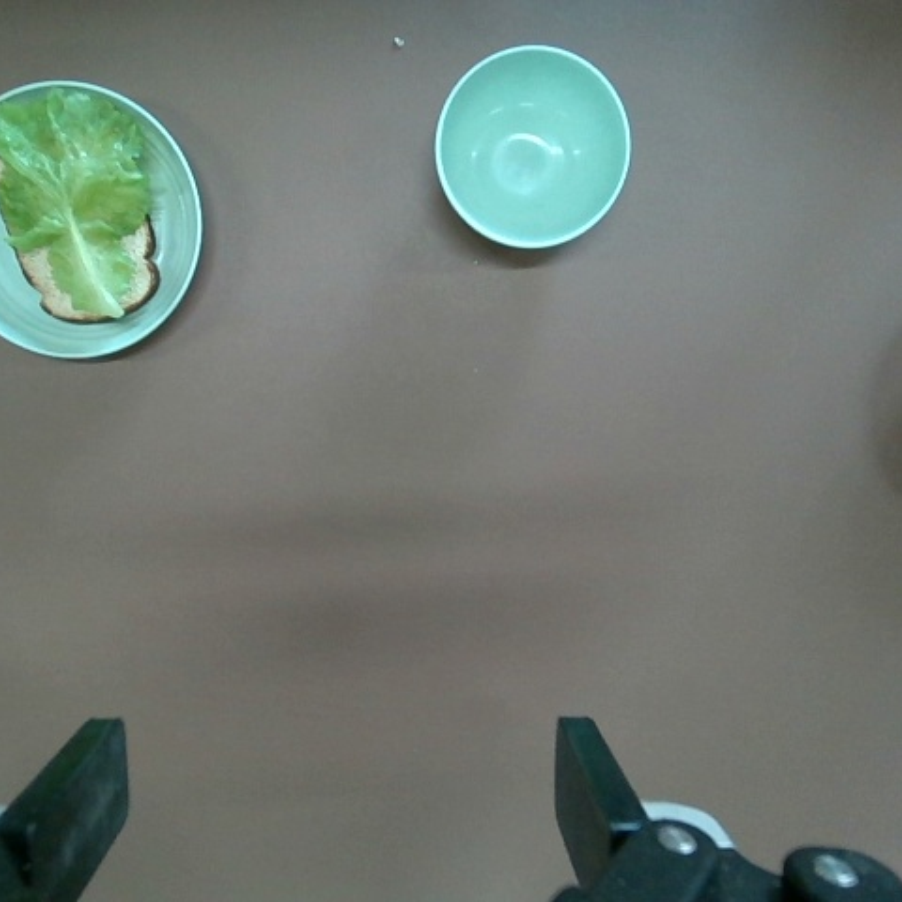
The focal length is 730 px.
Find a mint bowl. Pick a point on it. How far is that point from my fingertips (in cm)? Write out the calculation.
Where the fingertips would meet: pixel (343, 734), depth: about 16.4 cm
Mint bowl: pixel (530, 141), depth: about 53.6 cm
Forward = object depth - fingertip depth = 53.6 - 16.4 = 37.2 cm
Right of the fingertips: about 11.5 cm
Down from the fingertips: about -29.7 cm
Total distance = sqrt(forward^2 + right^2 + down^2) = sqrt(37.2^2 + 11.5^2 + (-29.7)^2) = 49.0 cm
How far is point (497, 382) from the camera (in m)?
0.57
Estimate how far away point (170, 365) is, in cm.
57.1
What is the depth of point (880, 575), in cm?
58.6
